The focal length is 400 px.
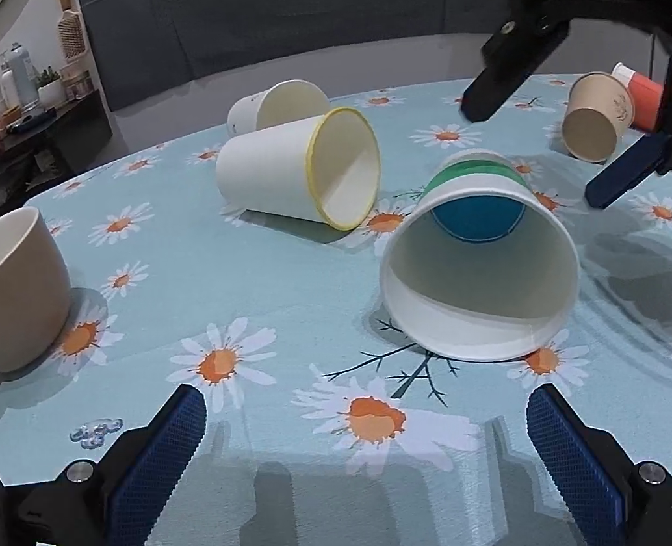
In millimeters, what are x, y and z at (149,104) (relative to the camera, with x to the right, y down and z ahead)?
(-479, -423, 876)

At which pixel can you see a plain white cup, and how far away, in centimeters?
(278, 103), 29.8 centimeters

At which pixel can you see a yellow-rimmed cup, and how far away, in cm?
(300, 171), 20.3 cm

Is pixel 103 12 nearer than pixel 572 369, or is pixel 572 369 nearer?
pixel 572 369

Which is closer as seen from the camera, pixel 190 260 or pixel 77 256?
pixel 190 260

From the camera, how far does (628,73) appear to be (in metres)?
0.32

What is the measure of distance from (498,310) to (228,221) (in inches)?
7.55

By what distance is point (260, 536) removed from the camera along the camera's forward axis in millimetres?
112

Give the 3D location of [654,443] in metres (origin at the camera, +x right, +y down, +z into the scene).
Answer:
(0.120, 0.066, 0.106)

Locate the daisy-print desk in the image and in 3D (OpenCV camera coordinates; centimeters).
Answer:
(249, 268), at (-5.0, -0.3, 22.8)

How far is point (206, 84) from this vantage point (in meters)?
0.89

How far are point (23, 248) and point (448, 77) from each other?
1.13 metres

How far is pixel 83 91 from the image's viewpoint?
76.7 cm

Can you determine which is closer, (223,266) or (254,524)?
(254,524)

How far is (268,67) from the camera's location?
901 millimetres

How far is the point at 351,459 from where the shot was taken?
0.13m

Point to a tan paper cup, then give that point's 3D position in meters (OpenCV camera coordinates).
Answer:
(596, 122), at (0.207, -0.122, 0.255)

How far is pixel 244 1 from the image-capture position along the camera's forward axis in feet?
2.57

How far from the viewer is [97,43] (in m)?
0.74

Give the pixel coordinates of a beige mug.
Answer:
(1,295)

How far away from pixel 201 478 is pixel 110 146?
40.75 inches

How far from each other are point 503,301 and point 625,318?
67 mm

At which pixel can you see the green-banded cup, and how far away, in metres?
(479, 268), 0.183 metres
